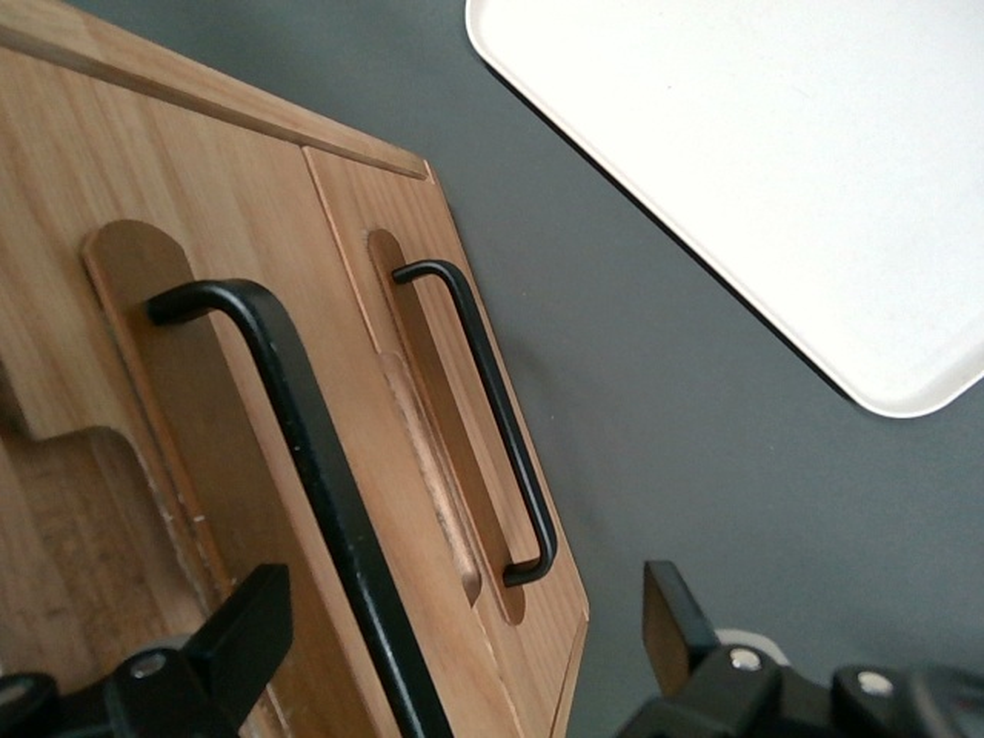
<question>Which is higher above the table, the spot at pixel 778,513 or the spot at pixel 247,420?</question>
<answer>The spot at pixel 247,420.</answer>
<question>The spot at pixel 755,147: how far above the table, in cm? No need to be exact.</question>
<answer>0 cm.</answer>
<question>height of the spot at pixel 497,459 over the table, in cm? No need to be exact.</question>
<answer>9 cm.</answer>
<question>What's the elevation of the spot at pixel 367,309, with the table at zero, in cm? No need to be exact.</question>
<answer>17 cm.</answer>
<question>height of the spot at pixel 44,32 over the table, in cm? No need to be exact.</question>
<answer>27 cm.</answer>
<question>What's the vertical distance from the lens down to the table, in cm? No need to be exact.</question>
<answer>40 cm.</answer>
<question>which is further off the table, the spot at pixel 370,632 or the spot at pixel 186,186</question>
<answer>The spot at pixel 370,632.</answer>
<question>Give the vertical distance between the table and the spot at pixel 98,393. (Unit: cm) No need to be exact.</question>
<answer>30 cm.</answer>
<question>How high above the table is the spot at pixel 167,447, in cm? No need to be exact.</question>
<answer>29 cm.</answer>
